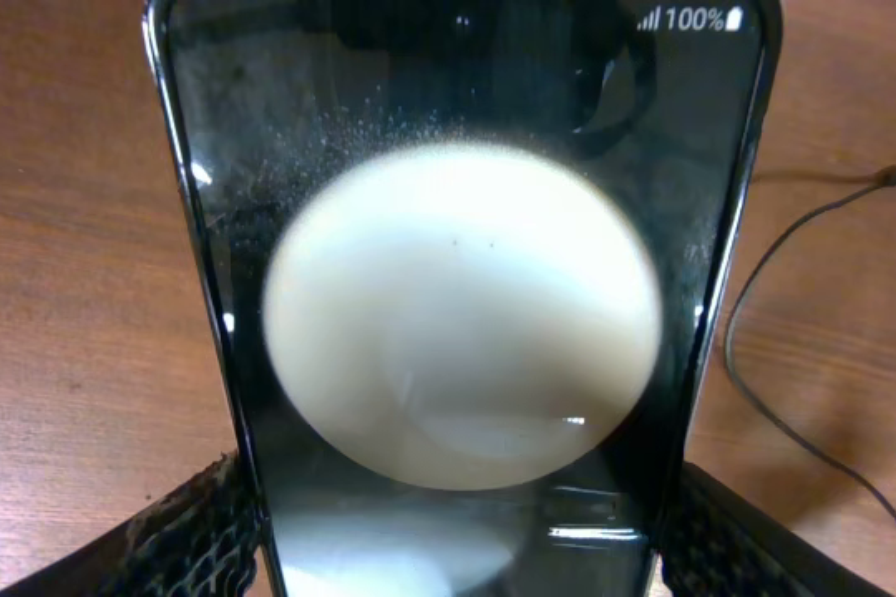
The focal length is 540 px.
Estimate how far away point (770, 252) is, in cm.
42.3
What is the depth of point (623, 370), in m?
0.08
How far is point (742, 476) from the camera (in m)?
0.42
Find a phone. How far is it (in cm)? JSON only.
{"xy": [463, 163], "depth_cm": 6.9}
